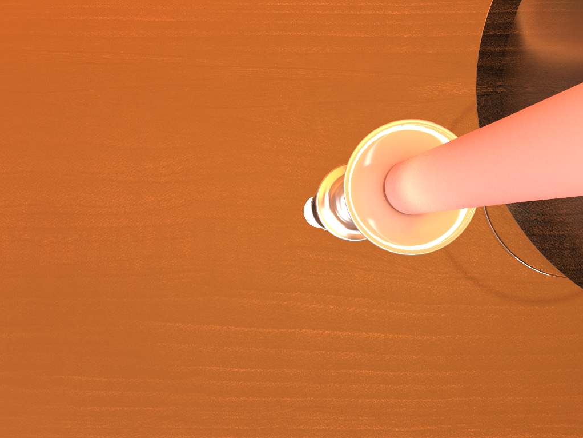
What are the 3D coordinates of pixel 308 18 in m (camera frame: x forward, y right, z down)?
(0.28, 0.01, -0.11)

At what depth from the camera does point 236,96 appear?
282 millimetres

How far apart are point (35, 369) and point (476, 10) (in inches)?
12.5

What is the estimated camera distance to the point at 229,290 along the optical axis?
0.93 ft

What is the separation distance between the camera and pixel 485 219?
282 mm

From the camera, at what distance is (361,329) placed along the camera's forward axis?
282mm

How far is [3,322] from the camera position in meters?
0.28

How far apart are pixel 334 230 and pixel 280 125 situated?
0.07m

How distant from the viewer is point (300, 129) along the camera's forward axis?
282 mm

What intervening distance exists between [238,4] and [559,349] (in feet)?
0.86

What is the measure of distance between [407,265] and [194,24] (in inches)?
7.1

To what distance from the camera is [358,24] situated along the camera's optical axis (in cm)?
28

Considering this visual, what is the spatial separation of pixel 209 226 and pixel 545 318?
19 centimetres

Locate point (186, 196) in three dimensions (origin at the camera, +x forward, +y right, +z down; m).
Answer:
(0.28, -0.06, -0.01)

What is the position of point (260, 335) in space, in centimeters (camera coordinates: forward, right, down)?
(28, -2, 6)

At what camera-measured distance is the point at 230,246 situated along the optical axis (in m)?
0.28

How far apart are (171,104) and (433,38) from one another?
15cm

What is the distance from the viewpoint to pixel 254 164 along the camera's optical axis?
0.92 feet
